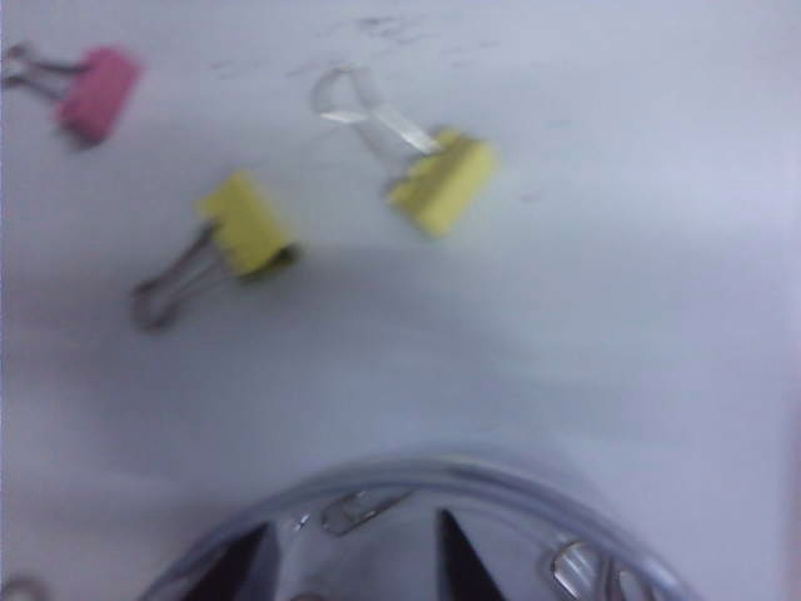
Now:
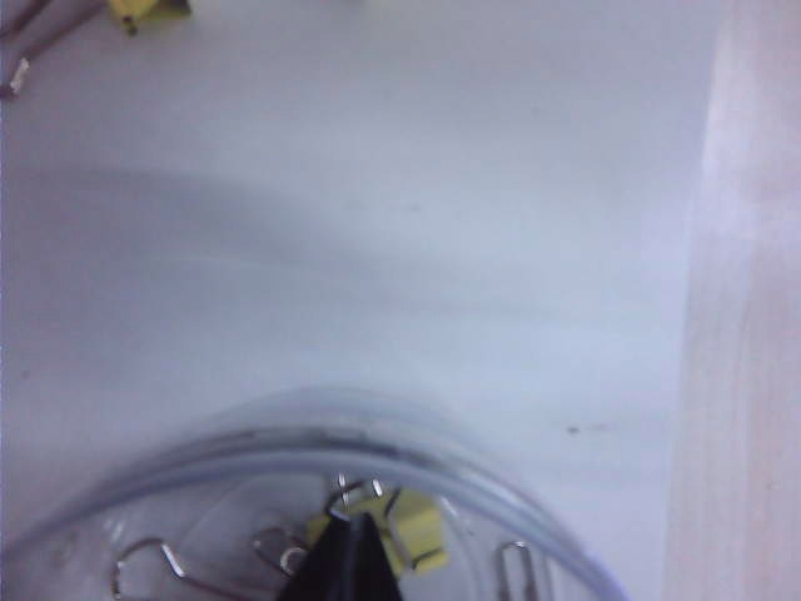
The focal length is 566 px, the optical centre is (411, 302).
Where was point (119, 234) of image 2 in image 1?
[237, 445]
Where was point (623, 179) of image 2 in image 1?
[713, 402]
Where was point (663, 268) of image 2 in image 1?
[764, 501]
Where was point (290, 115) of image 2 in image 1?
[381, 339]
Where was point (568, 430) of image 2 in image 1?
out of view
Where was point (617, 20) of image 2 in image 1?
[700, 238]
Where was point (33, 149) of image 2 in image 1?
[177, 371]
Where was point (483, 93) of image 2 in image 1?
[559, 314]
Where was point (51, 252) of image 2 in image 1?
[185, 459]
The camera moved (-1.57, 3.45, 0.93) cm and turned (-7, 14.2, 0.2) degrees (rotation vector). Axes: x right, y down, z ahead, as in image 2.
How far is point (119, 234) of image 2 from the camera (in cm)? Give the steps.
Match in image 1: (237, 445)
Lens distortion: small
Corrected for the turn = (237, 445) rotated by (7, -14.2, -0.2) degrees = (74, 386)
Shift in y = 386 − 234 = 152 px
Pixels from centre = 386 − 302 = 84 px
Depth = (focal length × move down − pixels from centre × move ahead) / shift = (566 × 3.45 − 84 × 0.93) / 152 = (1952.7 − 78.12) / 152 = 1874.58 / 152 = 12.3 cm
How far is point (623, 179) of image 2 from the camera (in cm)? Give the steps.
Match in image 1: (713, 402)
Lens distortion: small
Corrected for the turn = (713, 402) rotated by (7, -14.2, -0.2) degrees = (548, 325)
Shift in y = 325 − 179 = 146 px
Pixels from centre = 325 − 302 = 23 px
Depth = (focal length × move down − pixels from centre × move ahead) / shift = (566 × 3.45 − 23 × 0.93) / 146 = (1952.7 − 21.39) / 146 = 1931.31 / 146 = 13.2 cm
